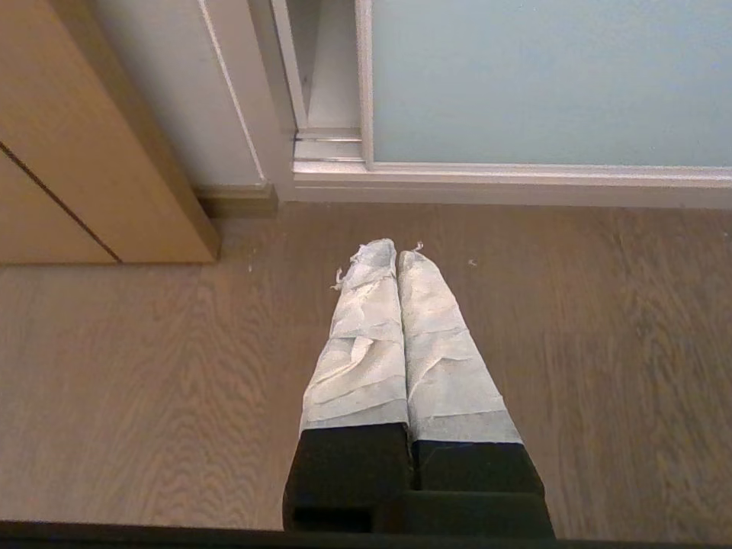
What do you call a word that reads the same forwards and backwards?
A palindrome
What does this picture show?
A gripper with two tape-wrapped fingers points at a wood-grain floor in front of a sliding panel, with a light brown wooden furnishing on the left.
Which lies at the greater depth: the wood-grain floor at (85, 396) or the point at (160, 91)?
The wood-grain floor is farther.
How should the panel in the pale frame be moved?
Slide it gently along its track.
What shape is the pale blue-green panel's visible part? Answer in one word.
Rectangular
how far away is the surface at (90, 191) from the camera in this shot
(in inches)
Depth: 24.2 inches.
